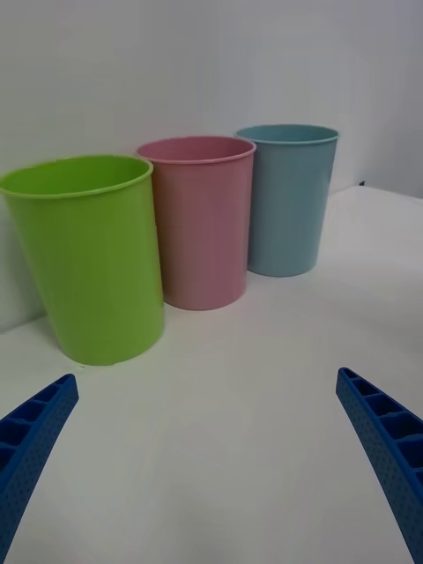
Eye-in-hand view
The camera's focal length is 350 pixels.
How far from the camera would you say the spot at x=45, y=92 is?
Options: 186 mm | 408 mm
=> 408 mm
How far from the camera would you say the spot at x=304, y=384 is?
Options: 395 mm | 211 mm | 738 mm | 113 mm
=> 395 mm
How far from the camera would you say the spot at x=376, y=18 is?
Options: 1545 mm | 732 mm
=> 732 mm
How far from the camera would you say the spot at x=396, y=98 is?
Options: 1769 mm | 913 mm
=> 913 mm
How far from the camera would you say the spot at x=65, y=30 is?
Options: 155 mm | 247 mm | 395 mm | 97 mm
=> 395 mm
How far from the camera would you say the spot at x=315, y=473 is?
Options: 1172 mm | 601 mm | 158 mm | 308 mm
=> 308 mm
